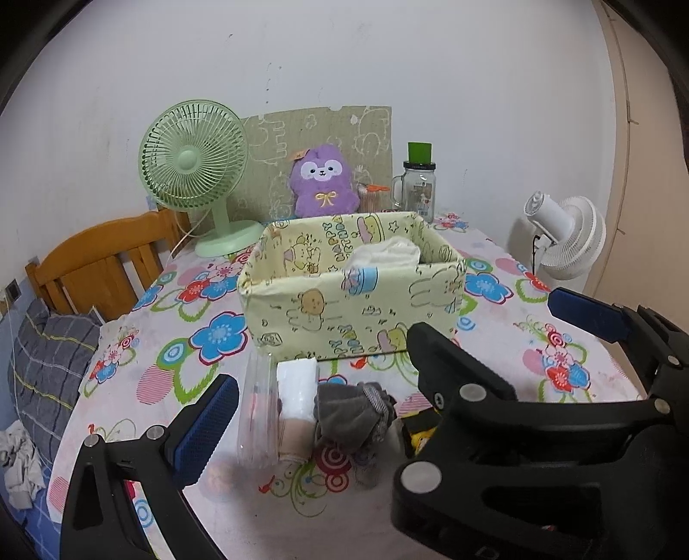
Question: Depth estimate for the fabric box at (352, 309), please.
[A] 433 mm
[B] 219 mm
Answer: B

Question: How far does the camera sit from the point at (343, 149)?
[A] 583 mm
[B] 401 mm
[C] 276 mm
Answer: A

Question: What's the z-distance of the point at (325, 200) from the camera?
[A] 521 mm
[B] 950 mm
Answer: A

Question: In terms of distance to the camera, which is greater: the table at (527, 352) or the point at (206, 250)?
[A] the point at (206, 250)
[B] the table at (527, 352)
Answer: A

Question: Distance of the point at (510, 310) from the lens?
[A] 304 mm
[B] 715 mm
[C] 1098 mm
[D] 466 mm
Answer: A

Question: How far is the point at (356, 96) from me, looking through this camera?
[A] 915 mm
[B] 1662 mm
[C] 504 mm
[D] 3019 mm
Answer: C

